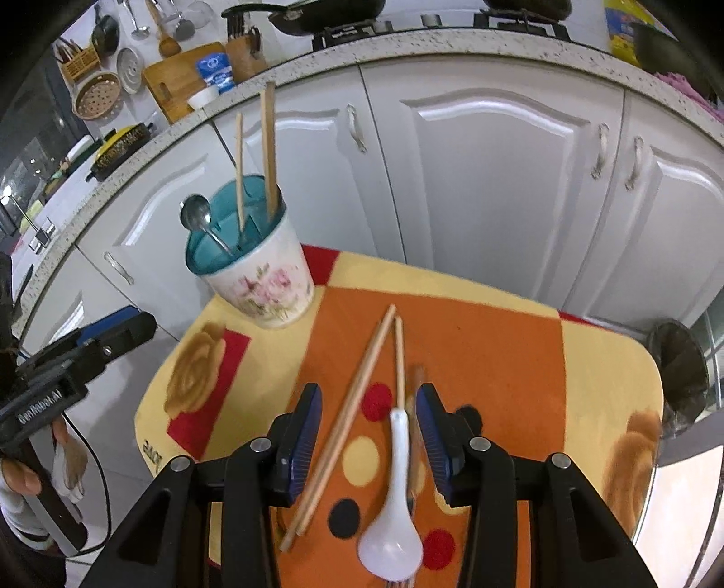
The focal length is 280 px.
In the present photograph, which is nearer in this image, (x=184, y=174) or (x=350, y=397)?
(x=350, y=397)

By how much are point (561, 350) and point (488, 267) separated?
1.497 ft

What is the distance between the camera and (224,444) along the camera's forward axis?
245mm

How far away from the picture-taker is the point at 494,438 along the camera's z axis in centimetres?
19.4

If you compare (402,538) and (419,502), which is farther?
(419,502)

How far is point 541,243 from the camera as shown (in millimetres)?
488

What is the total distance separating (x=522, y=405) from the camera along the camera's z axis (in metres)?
0.201

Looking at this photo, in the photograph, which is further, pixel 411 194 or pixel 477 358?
pixel 411 194

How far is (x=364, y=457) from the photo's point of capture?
213mm

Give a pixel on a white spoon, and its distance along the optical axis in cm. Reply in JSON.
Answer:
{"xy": [393, 506], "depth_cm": 17.6}

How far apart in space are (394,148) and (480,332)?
411 millimetres

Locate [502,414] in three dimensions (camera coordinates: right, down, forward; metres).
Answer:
(0.114, 0.078, 0.202)

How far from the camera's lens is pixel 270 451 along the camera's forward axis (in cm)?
7.4

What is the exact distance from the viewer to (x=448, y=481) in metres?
0.068

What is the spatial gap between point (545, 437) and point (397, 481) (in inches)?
4.98

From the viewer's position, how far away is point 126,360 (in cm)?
49.7

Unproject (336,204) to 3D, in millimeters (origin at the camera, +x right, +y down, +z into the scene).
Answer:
(-72, -297, 666)

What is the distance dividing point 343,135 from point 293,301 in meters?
0.402
